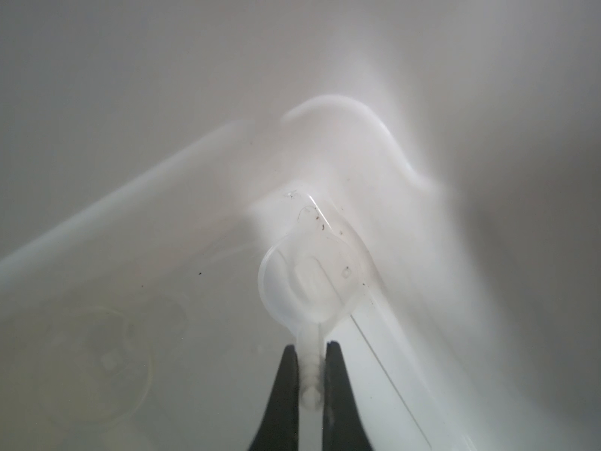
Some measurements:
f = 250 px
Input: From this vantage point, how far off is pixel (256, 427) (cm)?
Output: 18.4
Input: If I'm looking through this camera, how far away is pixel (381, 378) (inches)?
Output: 7.6
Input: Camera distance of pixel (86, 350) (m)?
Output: 0.170
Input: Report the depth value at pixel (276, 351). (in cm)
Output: 18.5
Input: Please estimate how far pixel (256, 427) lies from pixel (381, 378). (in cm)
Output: 9.6
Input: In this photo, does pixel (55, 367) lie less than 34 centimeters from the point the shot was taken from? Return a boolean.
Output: true
